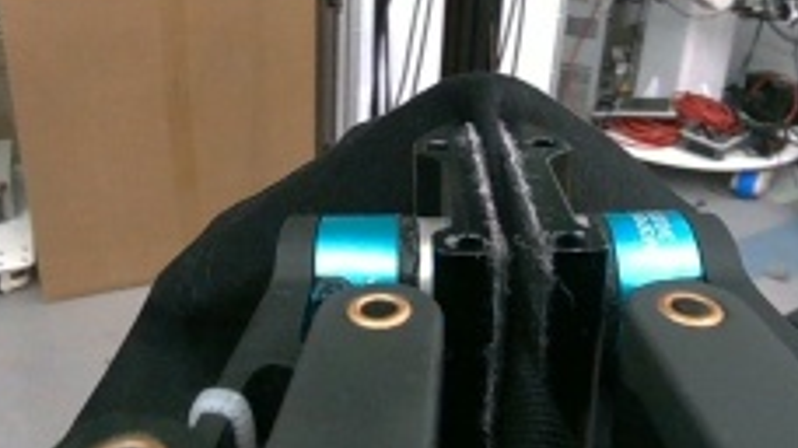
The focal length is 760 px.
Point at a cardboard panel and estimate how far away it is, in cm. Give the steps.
Position in the image: (159, 103)
Endpoints: (18, 136), (315, 117)
Apparent span = sqrt((315 - 18)^2 + (136 - 117)^2) = 298 px
Actual span ≈ 73.4 cm
Distance from the camera = focal length * actual span / apparent span = 760 * 73.4 / 298 = 187.2 cm
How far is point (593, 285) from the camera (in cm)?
8.1
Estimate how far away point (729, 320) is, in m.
0.069
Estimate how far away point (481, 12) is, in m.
1.342
